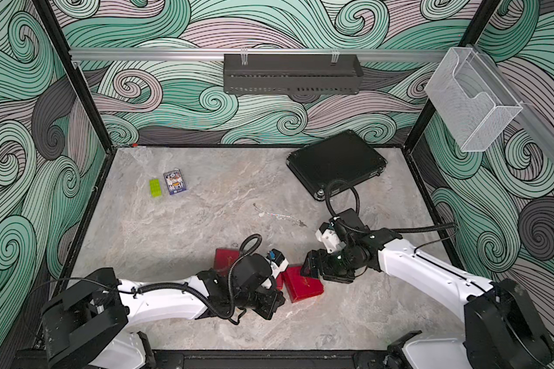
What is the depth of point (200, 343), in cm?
79.1
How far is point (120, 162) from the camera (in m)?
1.18
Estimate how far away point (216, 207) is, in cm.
105.8
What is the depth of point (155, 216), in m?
1.04
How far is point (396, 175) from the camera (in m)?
1.15
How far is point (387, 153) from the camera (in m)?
1.22
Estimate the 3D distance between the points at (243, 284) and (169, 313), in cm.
16.7
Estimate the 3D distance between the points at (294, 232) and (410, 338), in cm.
41.6
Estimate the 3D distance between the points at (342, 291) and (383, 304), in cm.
11.0
